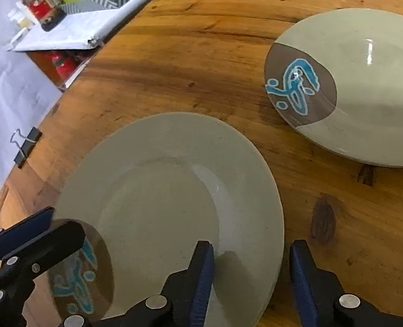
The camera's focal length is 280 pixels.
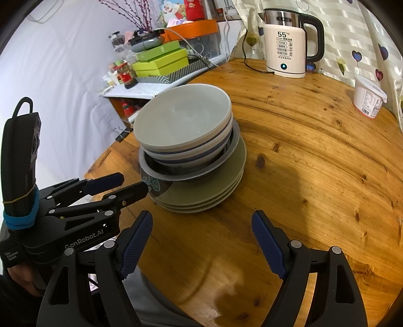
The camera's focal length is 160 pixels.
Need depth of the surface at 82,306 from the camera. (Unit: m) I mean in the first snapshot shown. 0.139
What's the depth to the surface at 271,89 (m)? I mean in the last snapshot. 0.330
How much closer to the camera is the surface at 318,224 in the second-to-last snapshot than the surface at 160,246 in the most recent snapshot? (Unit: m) 0.045
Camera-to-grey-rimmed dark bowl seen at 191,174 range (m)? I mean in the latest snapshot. 0.149
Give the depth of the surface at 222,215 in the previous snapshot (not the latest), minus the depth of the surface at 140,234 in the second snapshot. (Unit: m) 0.043
